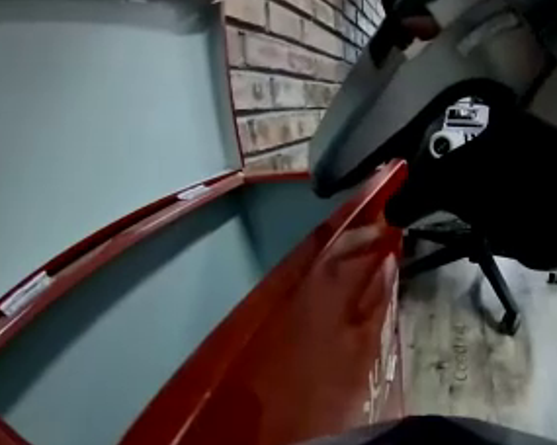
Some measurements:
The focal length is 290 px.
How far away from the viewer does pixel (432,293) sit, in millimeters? Close to 847 millimeters.
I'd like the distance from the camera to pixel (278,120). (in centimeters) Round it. Around 50 centimeters.
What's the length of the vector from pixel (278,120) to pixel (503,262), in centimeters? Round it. Around 99 centimeters, point to point.
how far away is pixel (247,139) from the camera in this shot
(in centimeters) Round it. About 43 centimeters.
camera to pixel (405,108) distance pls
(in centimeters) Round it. I'd say 9 centimeters.
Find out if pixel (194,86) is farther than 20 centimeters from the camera yes
